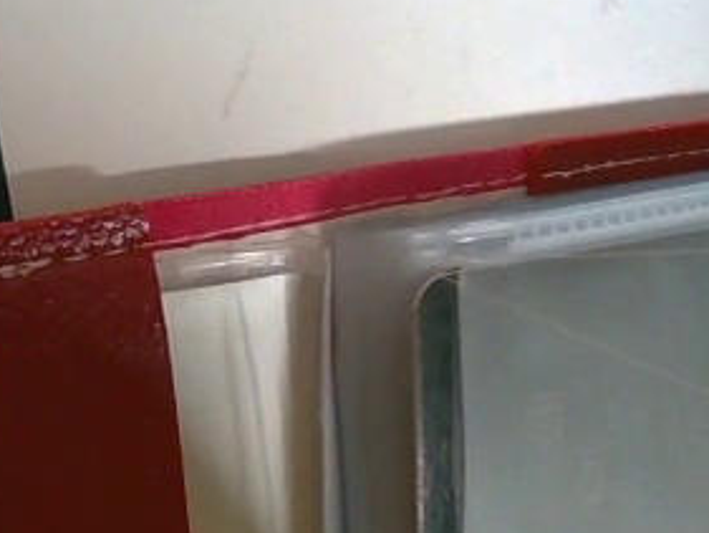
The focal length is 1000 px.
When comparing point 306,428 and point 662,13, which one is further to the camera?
point 662,13

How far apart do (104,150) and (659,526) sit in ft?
0.257

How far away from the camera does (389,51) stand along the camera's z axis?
0.096 m

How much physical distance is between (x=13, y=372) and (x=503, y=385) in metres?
0.049

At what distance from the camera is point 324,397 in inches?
3.70

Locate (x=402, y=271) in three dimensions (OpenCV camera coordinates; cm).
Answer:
(0.4, 0.1, 9.4)

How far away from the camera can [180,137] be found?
0.282 feet

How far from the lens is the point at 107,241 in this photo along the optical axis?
3.07 inches

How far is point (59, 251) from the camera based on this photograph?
0.076 meters

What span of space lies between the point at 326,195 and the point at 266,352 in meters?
0.015

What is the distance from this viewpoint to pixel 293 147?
92 millimetres

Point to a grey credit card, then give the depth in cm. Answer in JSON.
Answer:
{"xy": [437, 473], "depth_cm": 9.9}

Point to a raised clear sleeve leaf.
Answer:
(253,450)

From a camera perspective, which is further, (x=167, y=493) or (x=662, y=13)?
(x=662, y=13)

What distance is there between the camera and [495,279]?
0.325 ft

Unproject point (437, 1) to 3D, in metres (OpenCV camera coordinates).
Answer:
(0.008, -0.025, 0.098)

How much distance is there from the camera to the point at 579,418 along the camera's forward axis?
108mm
